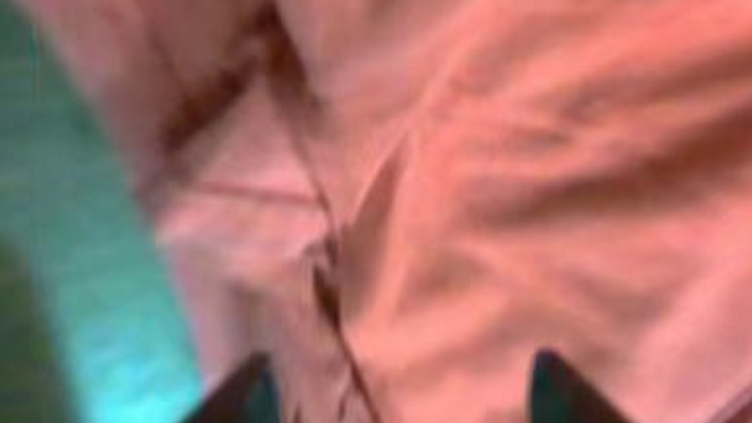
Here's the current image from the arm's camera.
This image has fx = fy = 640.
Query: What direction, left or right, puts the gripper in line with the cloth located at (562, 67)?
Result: right
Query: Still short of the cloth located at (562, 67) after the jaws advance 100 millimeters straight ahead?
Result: no
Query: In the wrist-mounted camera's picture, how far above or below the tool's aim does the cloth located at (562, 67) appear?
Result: up by 30 millimeters
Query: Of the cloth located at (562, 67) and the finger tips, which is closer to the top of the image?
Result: the cloth located at (562, 67)
